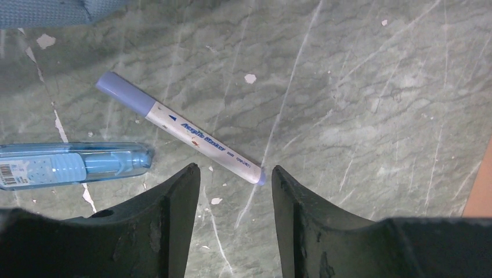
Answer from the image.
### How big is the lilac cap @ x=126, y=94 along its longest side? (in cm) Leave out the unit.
3.1

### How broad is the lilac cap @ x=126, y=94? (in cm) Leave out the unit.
1.2

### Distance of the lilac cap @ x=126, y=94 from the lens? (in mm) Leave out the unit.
142

